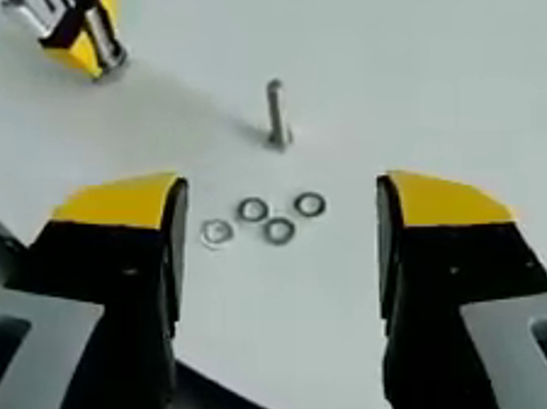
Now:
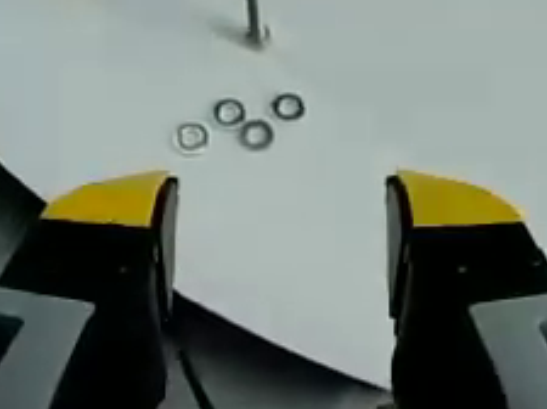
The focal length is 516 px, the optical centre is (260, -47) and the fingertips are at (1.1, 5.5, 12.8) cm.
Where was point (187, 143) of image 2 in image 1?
[213, 238]
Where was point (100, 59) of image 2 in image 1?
[129, 157]
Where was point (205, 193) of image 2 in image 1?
[227, 284]
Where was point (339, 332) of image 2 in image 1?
out of view
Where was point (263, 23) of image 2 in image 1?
[286, 126]
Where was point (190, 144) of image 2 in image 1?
[216, 239]
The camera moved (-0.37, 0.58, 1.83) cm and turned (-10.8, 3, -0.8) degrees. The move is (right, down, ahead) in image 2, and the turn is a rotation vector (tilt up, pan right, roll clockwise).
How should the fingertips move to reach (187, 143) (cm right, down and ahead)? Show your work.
In image 1: (213, 238)
Lens distortion: too large to triangulate
Depth ≈ 27.2 cm
Right of the camera ≈ -4.1 cm
Down from the camera ≈ 10.6 cm
Offset = (right, down, depth) - fingertips = (-4.1, 10.6, 27.2) - (1.1, 5.5, 12.8) = (-5.2, 5.1, 14.4) cm
Is that point where the fingertips would close? no
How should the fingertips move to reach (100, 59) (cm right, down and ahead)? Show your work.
In image 1: (129, 157)
Lens distortion: too large to triangulate
Depth ≈ 31.4 cm
Right of the camera ≈ -10.2 cm
Down from the camera ≈ 6.8 cm
Offset = (right, down, depth) - fingertips = (-10.2, 6.8, 31.4) - (1.1, 5.5, 12.8) = (-11.3, 1.3, 18.6) cm
Is that point where the fingertips would close? no
